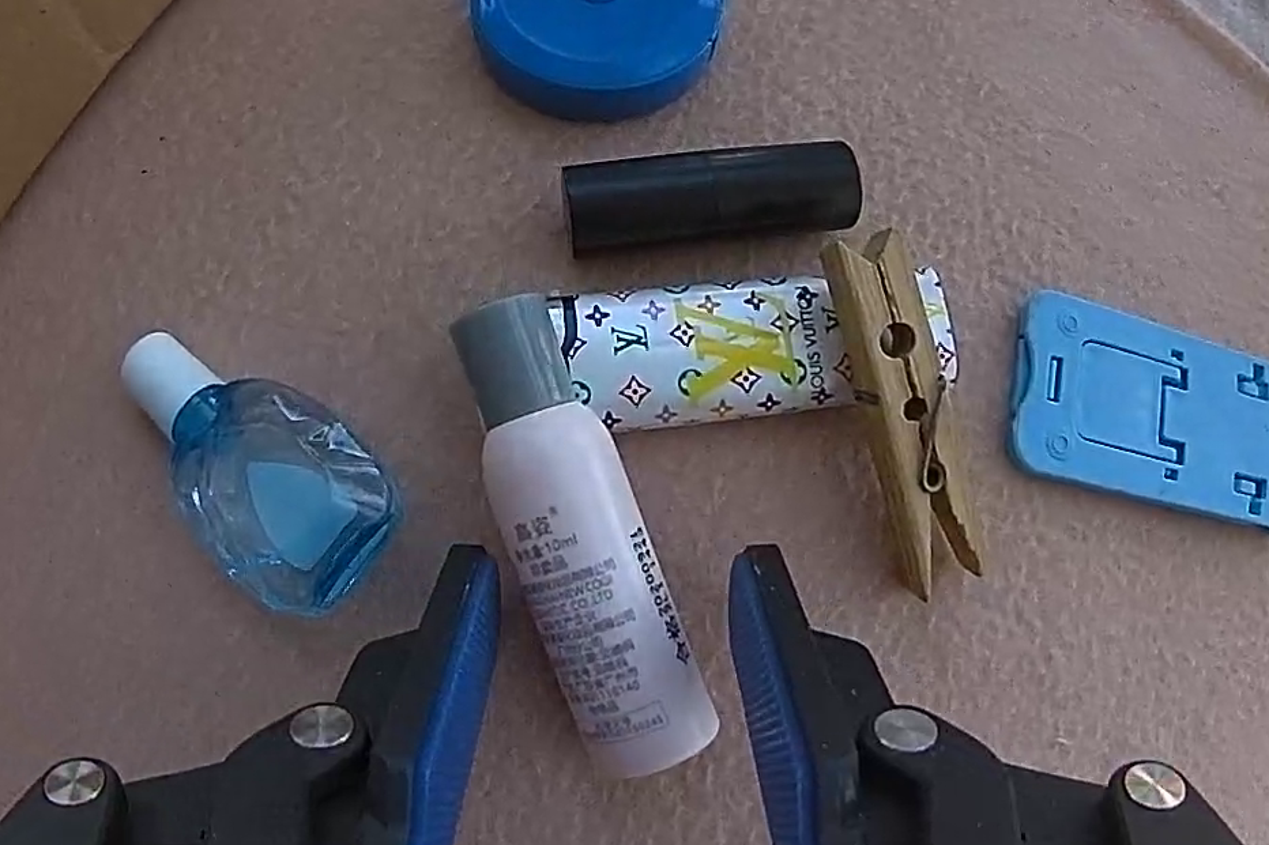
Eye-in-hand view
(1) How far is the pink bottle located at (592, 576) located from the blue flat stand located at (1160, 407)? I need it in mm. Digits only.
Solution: 117
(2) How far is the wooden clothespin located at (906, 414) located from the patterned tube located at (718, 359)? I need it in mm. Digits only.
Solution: 32
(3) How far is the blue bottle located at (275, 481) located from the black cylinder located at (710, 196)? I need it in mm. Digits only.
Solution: 84
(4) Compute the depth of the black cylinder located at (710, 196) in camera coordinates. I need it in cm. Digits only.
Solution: 13.9
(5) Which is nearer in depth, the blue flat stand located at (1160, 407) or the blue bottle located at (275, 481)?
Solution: blue bottle
